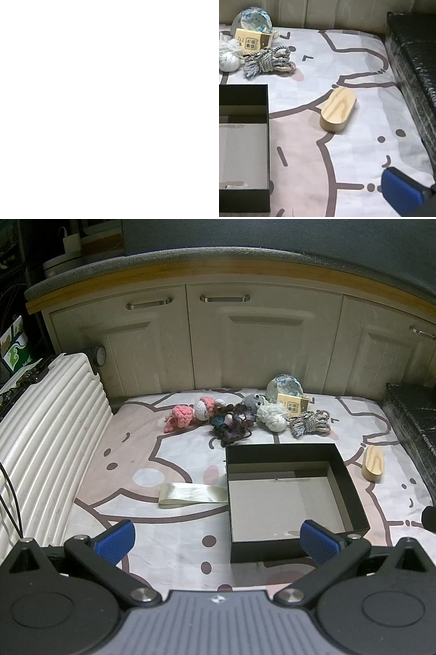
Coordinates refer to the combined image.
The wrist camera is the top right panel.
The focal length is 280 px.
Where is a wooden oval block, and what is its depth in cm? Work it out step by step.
Position in the image: (338, 110)
Edge pixels: (323, 103), (350, 115)
Apparent size = √((350 - 323)² + (115 - 103)²) = 30 px
Actual size ≈ 4.9 cm
Distance = focal length × actual size / apparent size = 280 × 4.9 / 30 = 45.7 cm
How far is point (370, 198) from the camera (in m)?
0.36
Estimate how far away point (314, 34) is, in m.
0.62
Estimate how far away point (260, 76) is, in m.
0.53
